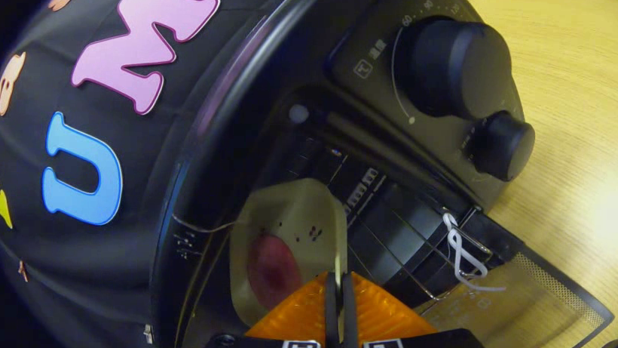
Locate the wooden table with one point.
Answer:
(601, 121)

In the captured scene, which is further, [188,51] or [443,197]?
[188,51]

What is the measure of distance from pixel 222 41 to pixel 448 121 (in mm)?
614

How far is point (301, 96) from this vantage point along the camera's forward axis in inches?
2.39

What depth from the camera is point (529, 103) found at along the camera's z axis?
0.486 feet

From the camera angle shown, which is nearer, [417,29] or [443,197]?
[417,29]

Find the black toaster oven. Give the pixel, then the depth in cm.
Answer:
(270, 90), 5.8 cm

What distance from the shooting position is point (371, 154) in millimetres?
81

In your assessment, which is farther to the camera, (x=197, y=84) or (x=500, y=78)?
(x=197, y=84)

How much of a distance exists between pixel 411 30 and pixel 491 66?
0.029 meters

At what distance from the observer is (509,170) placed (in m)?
0.088

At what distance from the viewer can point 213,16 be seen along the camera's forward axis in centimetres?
46.2

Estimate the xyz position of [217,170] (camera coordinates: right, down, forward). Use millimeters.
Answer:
(-26, -1, 65)

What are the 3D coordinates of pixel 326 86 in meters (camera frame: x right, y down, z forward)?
(0.004, -0.026, 0.061)

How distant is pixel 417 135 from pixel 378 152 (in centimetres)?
1.6

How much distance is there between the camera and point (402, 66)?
0.206 ft

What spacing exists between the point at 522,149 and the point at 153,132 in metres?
0.683

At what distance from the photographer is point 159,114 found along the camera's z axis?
52.2cm

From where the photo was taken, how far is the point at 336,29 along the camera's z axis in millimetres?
53

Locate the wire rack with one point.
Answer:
(398, 233)
